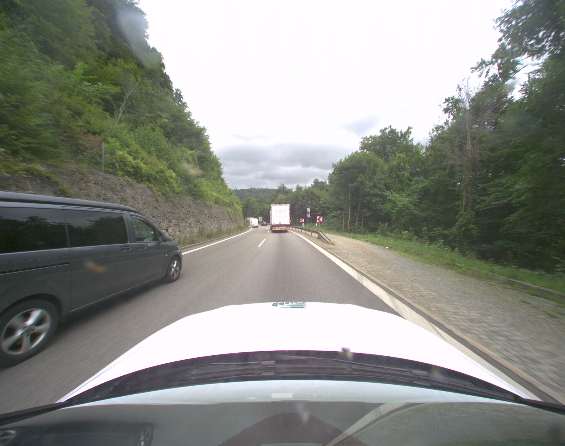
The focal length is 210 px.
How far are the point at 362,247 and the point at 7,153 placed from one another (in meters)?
16.1

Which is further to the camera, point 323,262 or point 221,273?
point 323,262

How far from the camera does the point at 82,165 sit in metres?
8.64

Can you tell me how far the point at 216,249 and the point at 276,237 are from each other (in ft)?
29.0

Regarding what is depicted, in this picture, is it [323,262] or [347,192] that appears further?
[347,192]

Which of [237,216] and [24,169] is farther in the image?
[237,216]

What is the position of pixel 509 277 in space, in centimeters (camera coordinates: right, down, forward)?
(652, 161, 619)

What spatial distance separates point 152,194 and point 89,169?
3910 millimetres

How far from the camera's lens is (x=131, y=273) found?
13.8ft

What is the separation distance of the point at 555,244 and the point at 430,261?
3924 millimetres

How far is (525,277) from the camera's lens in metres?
6.11

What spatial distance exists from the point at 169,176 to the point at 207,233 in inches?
233

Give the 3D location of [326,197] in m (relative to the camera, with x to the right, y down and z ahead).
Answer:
(12.61, -7.50, 66.97)

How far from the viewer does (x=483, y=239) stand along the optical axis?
20.1 m

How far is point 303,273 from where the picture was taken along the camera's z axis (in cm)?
625

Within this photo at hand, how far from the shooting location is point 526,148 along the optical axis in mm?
10535

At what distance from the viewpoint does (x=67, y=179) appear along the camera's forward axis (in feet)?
25.4

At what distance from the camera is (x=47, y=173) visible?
7058 millimetres

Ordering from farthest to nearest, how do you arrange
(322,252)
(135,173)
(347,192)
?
(347,192) → (135,173) → (322,252)

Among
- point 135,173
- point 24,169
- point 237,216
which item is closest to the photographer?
point 24,169

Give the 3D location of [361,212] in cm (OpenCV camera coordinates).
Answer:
(1364, -166, 3845)

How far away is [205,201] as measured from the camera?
2260 centimetres

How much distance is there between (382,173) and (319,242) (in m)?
19.4
